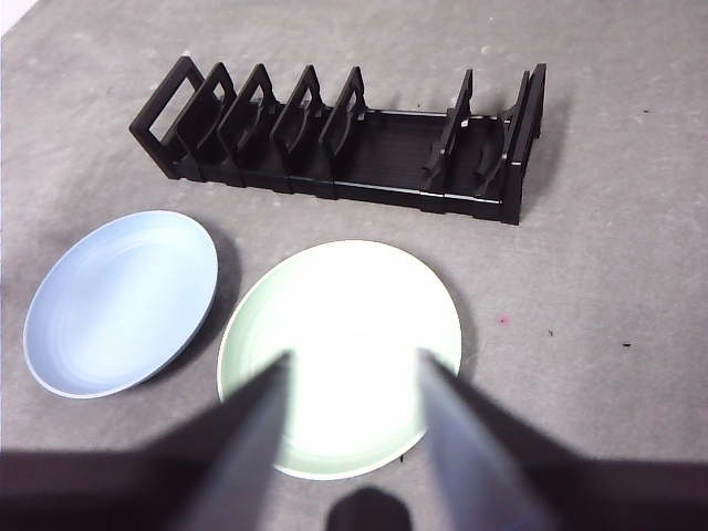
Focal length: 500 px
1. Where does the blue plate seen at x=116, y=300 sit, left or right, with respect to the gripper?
Left
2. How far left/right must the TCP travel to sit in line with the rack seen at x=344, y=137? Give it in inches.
Left: 0.7 inches
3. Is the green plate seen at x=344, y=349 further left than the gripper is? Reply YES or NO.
YES
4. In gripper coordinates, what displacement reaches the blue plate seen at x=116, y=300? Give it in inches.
Left: 9.8 inches, then down: 5.7 inches, then forward: 13.5 inches
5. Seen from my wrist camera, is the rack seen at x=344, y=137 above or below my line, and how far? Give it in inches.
Up: 0.3 inches
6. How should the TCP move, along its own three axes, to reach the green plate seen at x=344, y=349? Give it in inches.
Left: 0.6 inches, then down: 5.9 inches, then forward: 10.0 inches
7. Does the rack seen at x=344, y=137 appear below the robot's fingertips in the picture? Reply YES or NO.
NO
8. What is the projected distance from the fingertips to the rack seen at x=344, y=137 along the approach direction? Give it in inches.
16.3 inches
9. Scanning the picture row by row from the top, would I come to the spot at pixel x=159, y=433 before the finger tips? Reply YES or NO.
NO
